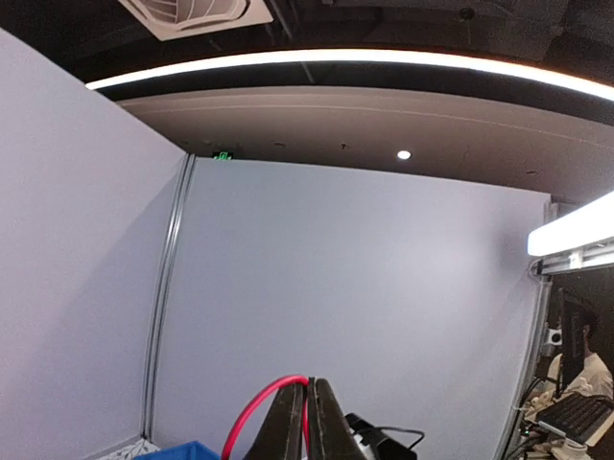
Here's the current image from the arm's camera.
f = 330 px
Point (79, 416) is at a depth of 24.1 inches.
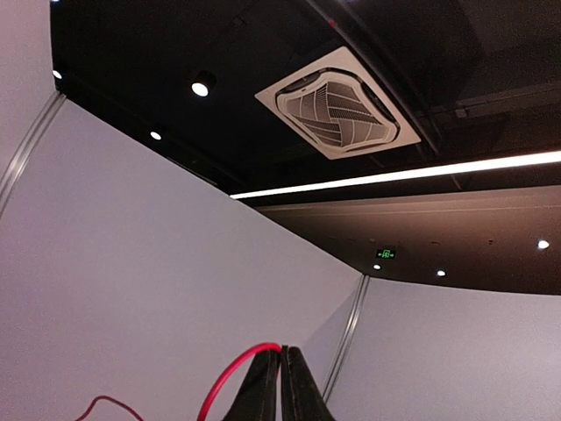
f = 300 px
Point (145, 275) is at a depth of 26.4 inches.
